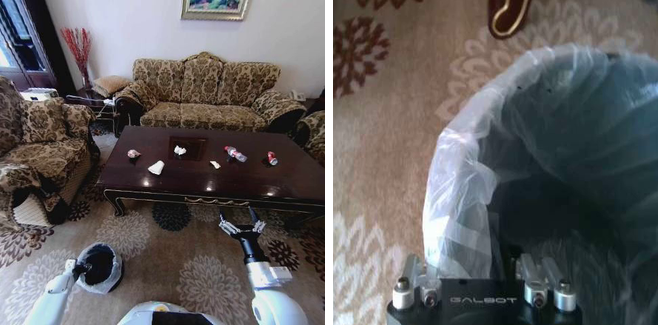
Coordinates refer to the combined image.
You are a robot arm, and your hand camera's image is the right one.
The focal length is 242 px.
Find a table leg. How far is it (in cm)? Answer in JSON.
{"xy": [508, 11], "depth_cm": 54.1}
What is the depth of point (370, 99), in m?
0.564
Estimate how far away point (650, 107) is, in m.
0.210
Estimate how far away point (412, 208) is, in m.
0.454
